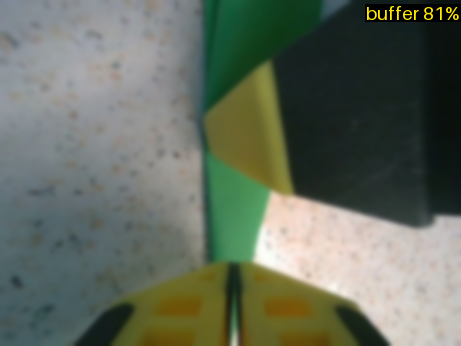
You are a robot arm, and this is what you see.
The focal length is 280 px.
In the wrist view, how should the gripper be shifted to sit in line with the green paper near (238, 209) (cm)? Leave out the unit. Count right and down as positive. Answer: (0, -1)
